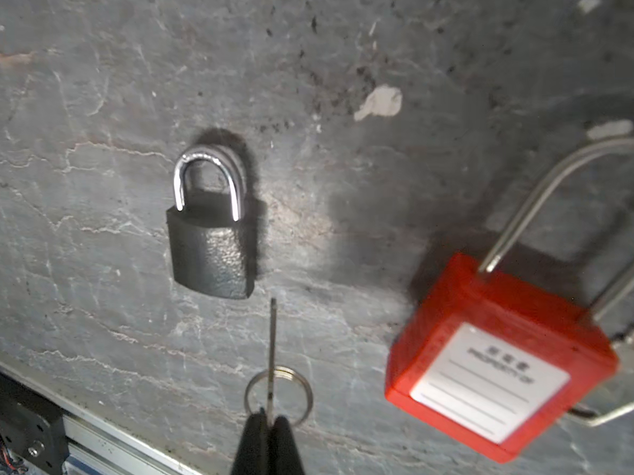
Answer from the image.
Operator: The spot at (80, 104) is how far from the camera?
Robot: 12.4 cm
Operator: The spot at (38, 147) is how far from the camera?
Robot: 13.7 cm
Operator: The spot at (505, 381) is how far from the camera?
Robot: 10.4 cm
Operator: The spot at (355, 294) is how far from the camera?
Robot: 12.8 cm
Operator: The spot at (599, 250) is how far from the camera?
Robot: 10.5 cm
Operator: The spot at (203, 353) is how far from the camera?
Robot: 16.2 cm
